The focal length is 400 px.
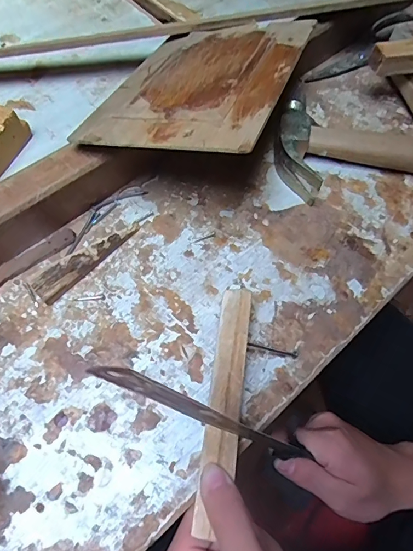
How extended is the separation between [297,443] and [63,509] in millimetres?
174

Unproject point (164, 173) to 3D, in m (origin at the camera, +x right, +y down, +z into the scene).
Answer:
(-0.040, -0.096, 0.382)

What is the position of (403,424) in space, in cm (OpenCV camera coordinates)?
(28.9, 21.8, 58.9)

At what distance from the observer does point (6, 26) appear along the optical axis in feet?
1.62

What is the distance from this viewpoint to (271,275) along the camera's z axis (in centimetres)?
34.2

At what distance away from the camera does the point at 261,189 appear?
0.38 m

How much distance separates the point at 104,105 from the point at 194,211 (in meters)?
0.12

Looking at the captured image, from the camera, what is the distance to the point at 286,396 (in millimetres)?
296

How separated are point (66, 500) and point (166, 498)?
0.06m

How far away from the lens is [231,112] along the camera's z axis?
0.958 ft

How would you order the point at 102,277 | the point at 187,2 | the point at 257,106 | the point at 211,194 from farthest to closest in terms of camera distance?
the point at 187,2 > the point at 211,194 > the point at 102,277 > the point at 257,106

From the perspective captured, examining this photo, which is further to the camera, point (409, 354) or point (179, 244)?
point (409, 354)

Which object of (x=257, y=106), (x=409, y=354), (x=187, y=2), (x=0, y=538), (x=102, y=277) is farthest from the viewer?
(x=409, y=354)

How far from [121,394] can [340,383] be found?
449mm

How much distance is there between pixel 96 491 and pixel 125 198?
23.7 cm

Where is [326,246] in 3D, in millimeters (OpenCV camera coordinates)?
(106, -25, 356)

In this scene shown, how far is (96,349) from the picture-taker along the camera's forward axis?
0.30 metres

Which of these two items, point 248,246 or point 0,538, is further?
point 248,246

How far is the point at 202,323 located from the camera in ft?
1.05

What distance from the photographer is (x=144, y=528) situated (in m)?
0.25

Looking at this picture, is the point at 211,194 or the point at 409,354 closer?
the point at 211,194

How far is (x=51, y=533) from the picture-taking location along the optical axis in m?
0.25

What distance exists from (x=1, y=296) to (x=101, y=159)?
0.448 feet
